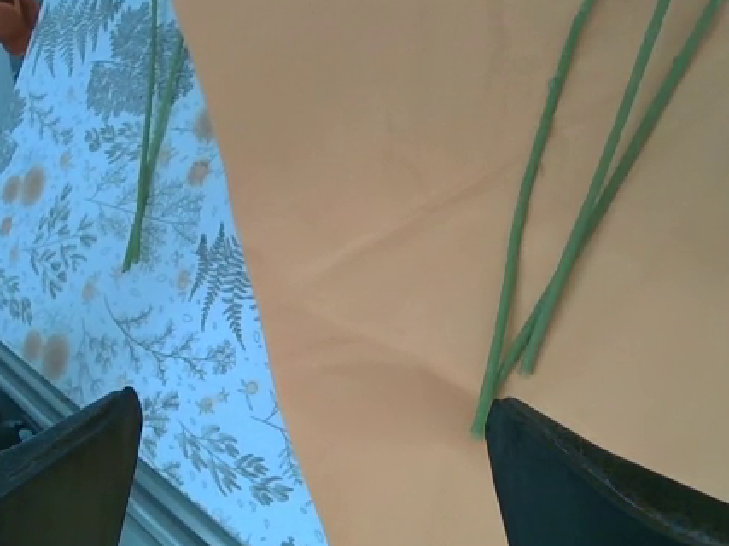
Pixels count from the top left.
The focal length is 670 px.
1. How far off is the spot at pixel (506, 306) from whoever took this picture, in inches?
13.5 in
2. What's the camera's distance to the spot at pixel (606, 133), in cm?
33.8 cm
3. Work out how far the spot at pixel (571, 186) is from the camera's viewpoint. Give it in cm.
34.1 cm
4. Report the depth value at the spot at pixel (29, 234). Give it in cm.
61.8 cm
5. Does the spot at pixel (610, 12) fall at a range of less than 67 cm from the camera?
yep
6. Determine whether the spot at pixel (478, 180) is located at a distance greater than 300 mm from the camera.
yep
